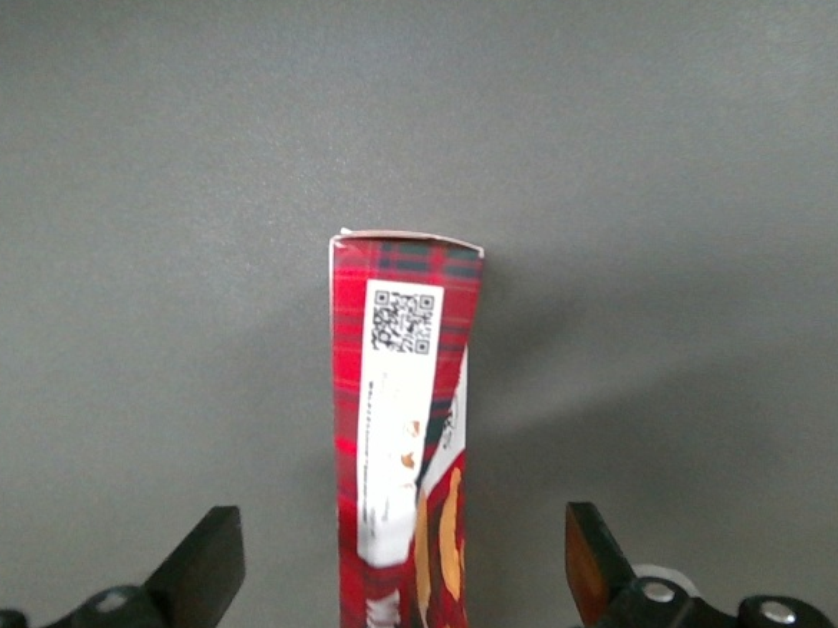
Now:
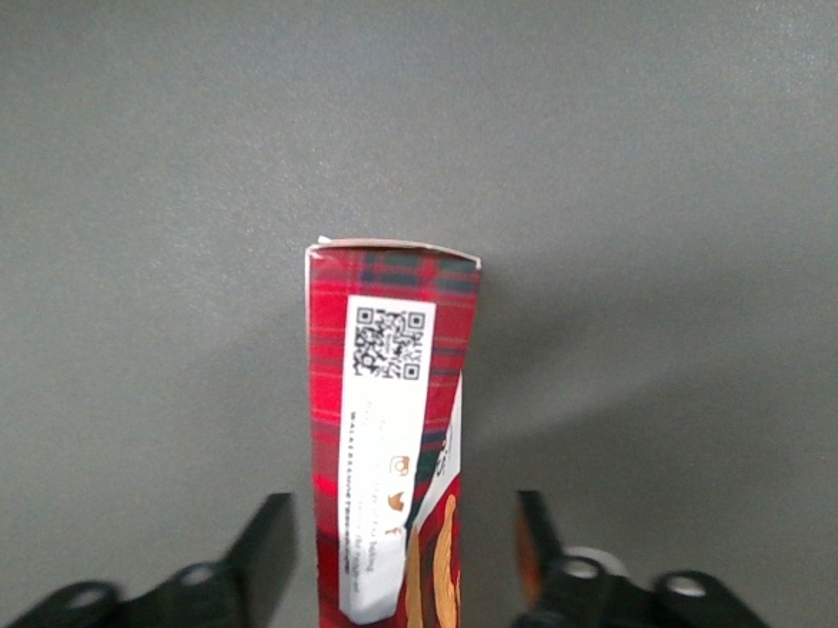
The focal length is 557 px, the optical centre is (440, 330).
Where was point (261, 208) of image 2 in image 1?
[282, 201]
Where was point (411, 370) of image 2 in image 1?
[422, 346]
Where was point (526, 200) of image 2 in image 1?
[528, 194]
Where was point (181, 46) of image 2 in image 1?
[209, 51]
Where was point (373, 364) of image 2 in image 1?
[388, 340]
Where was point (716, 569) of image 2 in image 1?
[704, 542]
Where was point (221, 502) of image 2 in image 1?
[243, 474]
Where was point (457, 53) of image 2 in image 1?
[465, 58]
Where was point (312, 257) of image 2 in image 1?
[336, 246]
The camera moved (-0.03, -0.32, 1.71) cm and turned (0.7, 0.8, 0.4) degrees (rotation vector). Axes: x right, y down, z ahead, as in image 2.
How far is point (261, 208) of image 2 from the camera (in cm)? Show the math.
Same point in image 1: (282, 201)
Lens distortion: small
Without the rotation = (282, 201) rotated by (-0.7, -0.8, -0.4) degrees = (273, 209)
Shift in x = 273 − 261 = 12 px
Pixels from centre = 273 − 440 = -167 px
Depth = (focal length × move right − pixels from centre × move ahead) ÷ shift = (557 × (-0.03) − (-167) × 1.71) ÷ 12 = (-16.71 − (-285.57)) ÷ 12 = 268.86 ÷ 12 = 22.4 cm
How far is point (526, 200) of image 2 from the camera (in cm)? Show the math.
Same point in image 1: (528, 194)
Lens distortion: small
Without the rotation = (528, 194) rotated by (-0.7, -0.8, -0.4) degrees = (519, 201)
Shift in x = 519 − 526 = -7 px, too small to triangulate
Depth ≈ 21.9 cm
